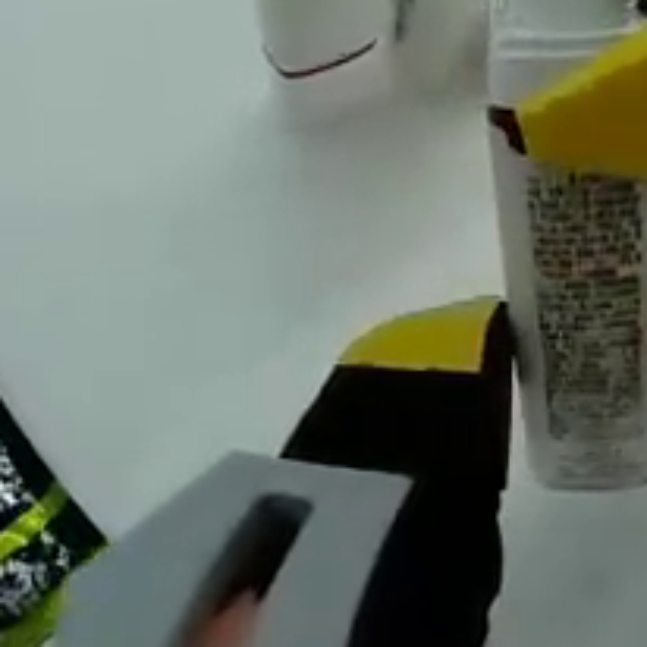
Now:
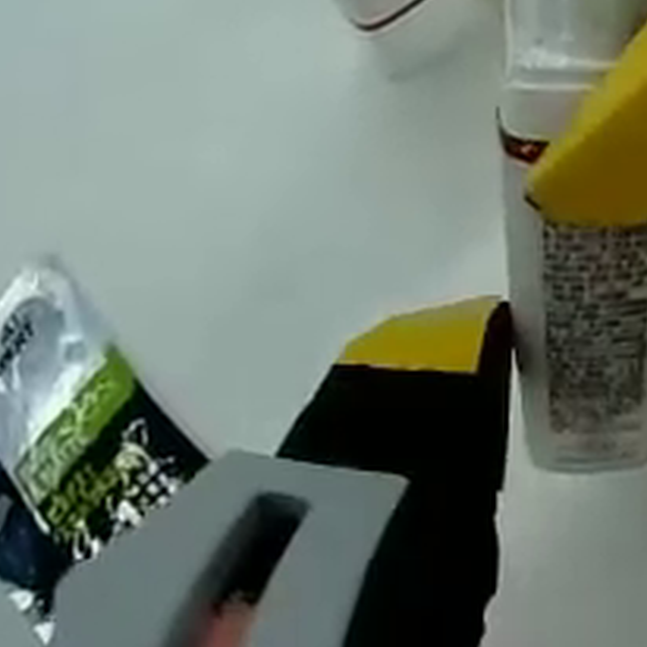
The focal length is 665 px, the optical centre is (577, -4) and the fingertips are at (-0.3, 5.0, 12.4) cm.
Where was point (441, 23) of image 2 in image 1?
[350, 88]
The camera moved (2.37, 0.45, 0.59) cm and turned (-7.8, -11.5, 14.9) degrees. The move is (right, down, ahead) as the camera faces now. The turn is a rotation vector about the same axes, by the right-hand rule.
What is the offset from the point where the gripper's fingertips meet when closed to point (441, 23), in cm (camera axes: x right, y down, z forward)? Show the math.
In image 1: (350, 88)
Lens distortion: too large to triangulate
Depth ≈ 24.5 cm
Right of the camera = (x - centre x) * depth / focal length = (441 - 577) * 24.5 / 665 = -5.0 cm
Down from the camera = (y - centre y) * depth / focal length = (23 - (-4)) * 24.5 / 665 = 1.0 cm
Offset = (right, down, depth) - fingertips = (-5.0, 1.0, 24.5) - (-0.3, 5.0, 12.4) = (-4.7, -4.0, 12.1) cm
Would closing now pinch that exact spot? no
